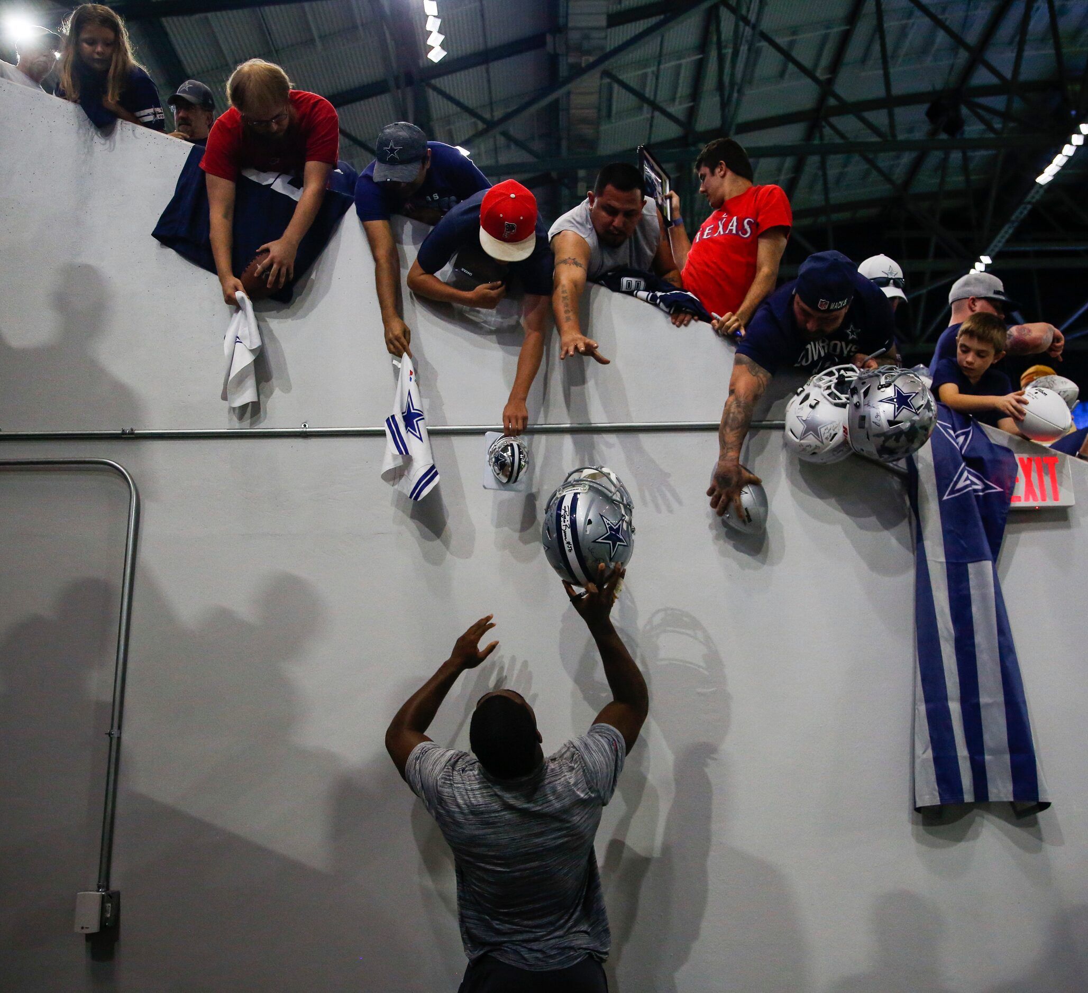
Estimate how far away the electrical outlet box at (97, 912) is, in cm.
280.1
